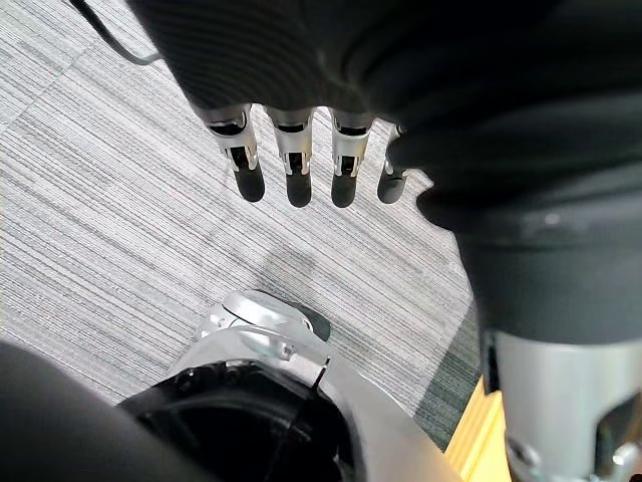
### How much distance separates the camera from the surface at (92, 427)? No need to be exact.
70 mm

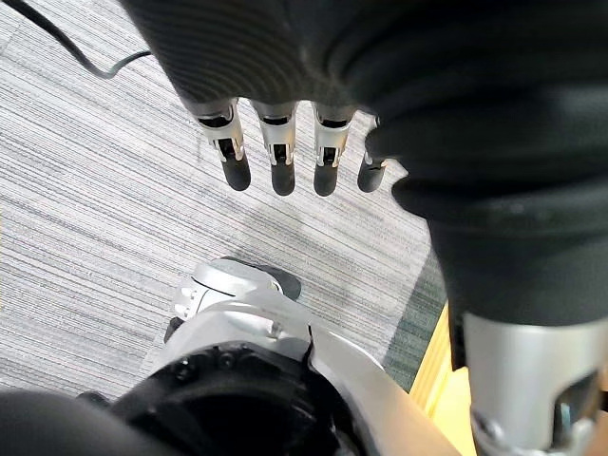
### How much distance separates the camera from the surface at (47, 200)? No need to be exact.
488 mm

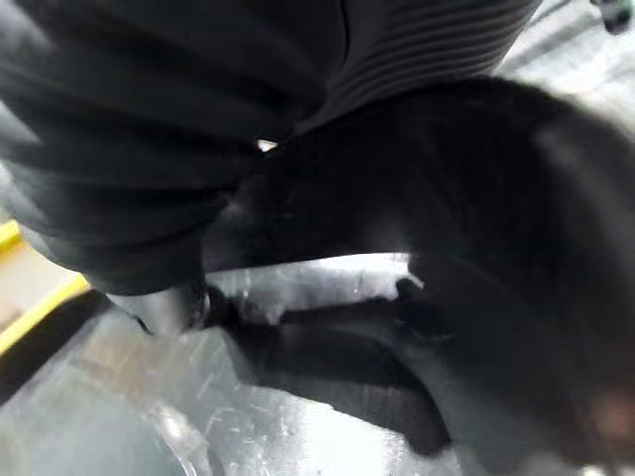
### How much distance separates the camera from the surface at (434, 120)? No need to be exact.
102 mm

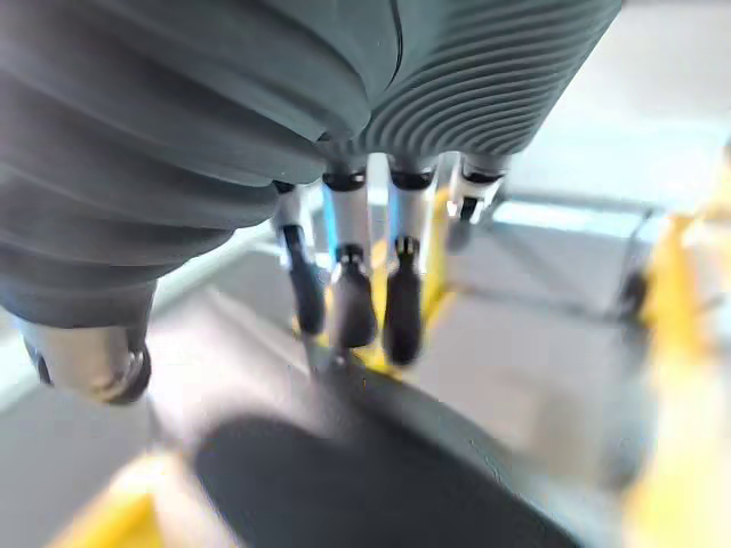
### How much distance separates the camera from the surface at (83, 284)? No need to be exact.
61 mm

